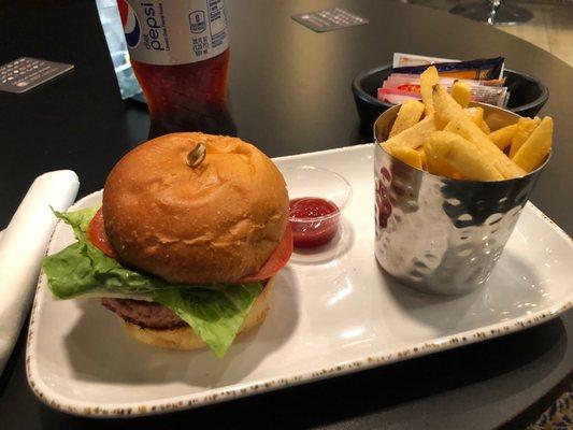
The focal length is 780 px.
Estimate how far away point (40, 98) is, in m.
0.75
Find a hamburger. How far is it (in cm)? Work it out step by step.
Location: (181, 242)
Opposite edges: (58, 298), (284, 186)
Span in the image = √((284 - 58)² + (298 - 186)²) = 252 px
Physical span ≈ 13.9 cm
Depth = focal length × physical span / span in the image = 780 × 13.9 / 252 = 43.0 cm
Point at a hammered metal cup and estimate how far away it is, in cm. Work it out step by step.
Location: (443, 217)
Opposite edges: (376, 211), (514, 226)
Span in the image = √((514 - 376)² + (226 - 211)²) = 139 px
Physical span ≈ 8.2 cm
Depth = focal length × physical span / span in the image = 780 × 8.2 / 139 = 46.0 cm
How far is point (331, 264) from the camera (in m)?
0.51
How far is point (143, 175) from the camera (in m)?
0.44
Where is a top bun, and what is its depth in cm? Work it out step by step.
Location: (195, 209)
Opposite edges: (102, 206), (287, 213)
Span in the image = √((287 - 102)² + (213 - 206)²) = 185 px
Physical span ≈ 10.2 cm
Depth = focal length × physical span / span in the image = 780 × 10.2 / 185 = 43.0 cm
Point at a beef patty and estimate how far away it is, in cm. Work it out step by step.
Location: (144, 313)
Opposite edges: (101, 301), (186, 325)
Span in the image = √((186 - 101)² + (325 - 301)²) = 88 px
Physical span ≈ 4.9 cm
Depth = focal length × physical span / span in the image = 780 × 4.9 / 88 = 43.4 cm
